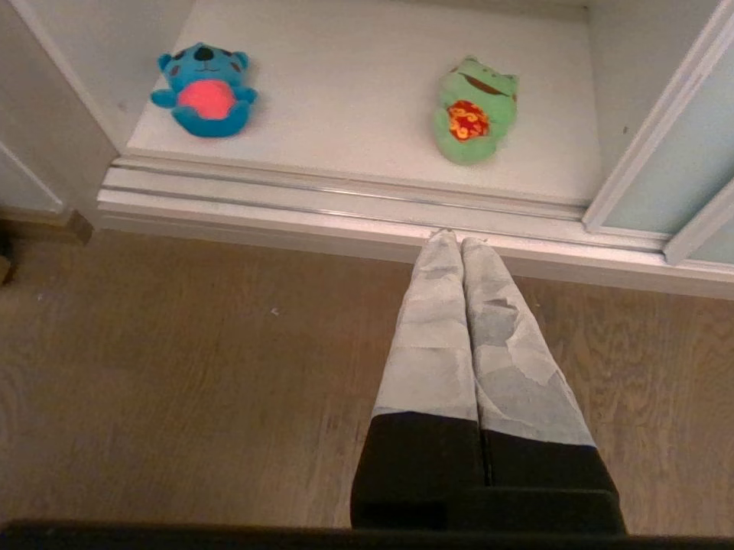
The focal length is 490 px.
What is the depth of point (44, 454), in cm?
65.9
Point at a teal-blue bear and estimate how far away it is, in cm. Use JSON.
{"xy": [207, 98], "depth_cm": 75.3}
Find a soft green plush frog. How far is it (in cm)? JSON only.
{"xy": [479, 92], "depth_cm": 77.9}
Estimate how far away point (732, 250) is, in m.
0.72
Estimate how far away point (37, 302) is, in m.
0.75
